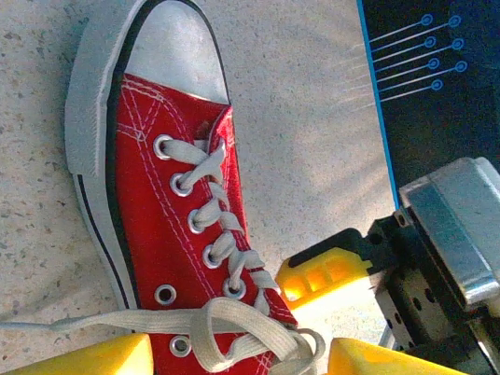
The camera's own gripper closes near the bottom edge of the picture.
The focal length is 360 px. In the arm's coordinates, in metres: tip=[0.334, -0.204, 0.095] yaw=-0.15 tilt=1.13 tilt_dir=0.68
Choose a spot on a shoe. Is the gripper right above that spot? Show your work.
Shoe: pixel (151, 137)
Going straight down, the gripper lands at: (62, 342)
Error right in the image ≈ 0.003 m
Error up in the image ≈ 0.076 m
Image right, in the arm's axes = (cos(yaw), sin(yaw)) = (cos(-0.15), sin(-0.15)) = (0.989, -0.149)
Image up, in the arm's axes = (-sin(yaw), cos(yaw)) = (0.149, 0.989)
Move = error right · image right + error up · image up = 0.003 · (0.989, -0.149) + 0.076 · (0.149, 0.989) = (0.014, 0.075) m
Target = tip + move = (0.334, -0.204) + (0.014, 0.075) = (0.348, -0.129) m
Distance to move = √(0.014² + 0.075²) = 0.076 m
Lined up (within 0.02 m)? 0.076 ≥ 0.02, so no
